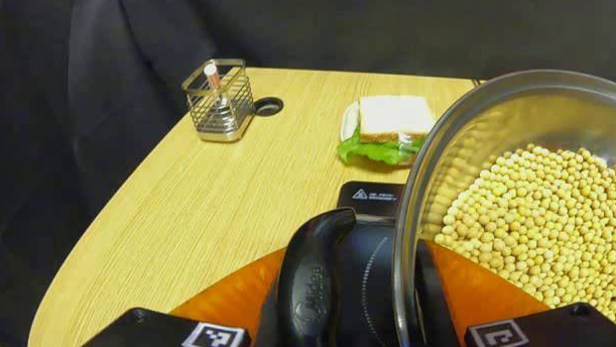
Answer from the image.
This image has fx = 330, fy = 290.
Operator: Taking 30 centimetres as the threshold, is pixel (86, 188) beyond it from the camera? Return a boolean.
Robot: True
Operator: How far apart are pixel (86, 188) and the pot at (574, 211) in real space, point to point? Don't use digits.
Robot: Eighty-three centimetres.
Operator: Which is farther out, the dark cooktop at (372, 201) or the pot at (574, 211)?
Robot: The dark cooktop.
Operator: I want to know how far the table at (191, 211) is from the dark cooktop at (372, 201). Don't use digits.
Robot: Twenty-two centimetres.
